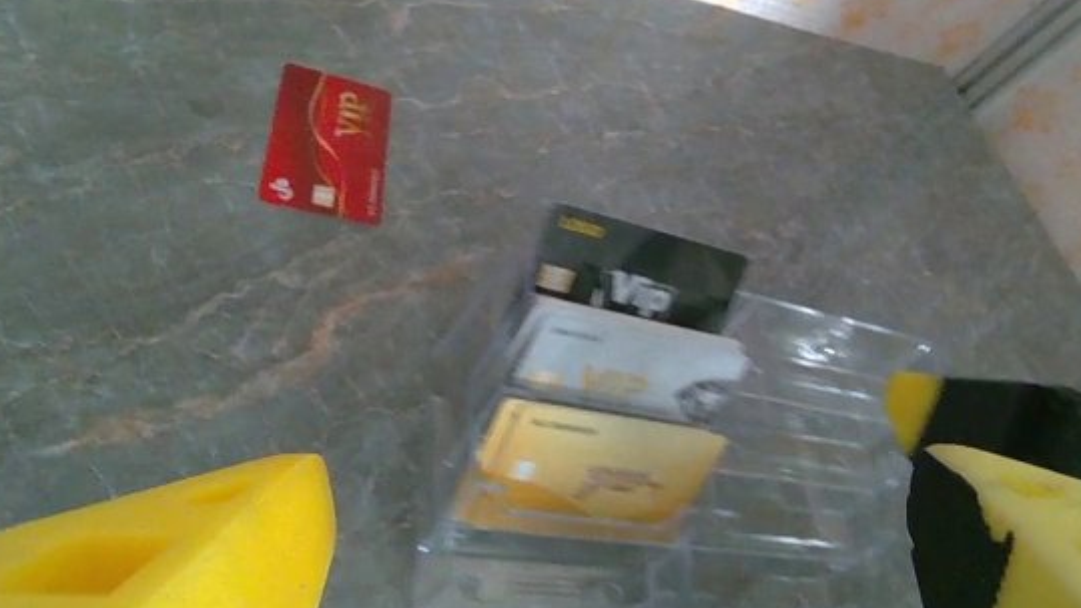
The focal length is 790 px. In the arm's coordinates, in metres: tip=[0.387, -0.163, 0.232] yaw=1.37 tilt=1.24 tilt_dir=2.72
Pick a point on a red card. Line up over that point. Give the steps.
Red card: pixel (327, 141)
Going straight down, the gripper lands: below the picture
Gap right in the picture ≈ -0.031 m
Gap up in the picture ≈ 0.232 m
Picture right, in the arm's axes = (cos(yaw), sin(yaw)) = (cos(1.37), sin(1.37)) = (0.199, 0.980)
Picture up, in the arm's axes = (-sin(yaw), cos(yaw)) = (-0.980, 0.199)
Move = gap right × picture right + gap up × picture up = -0.031 × (0.199, 0.980) + 0.232 × (-0.980, 0.199) = (-0.234, 0.016) m
New position = tip + move = (0.387, -0.163) + (-0.234, 0.016) = (0.153, -0.147) m
Distance to move = √((-0.234)² + 0.016²) = 0.235 m
Already lined up (within 0.02 m)? 0.235 ≥ 0.02, so no
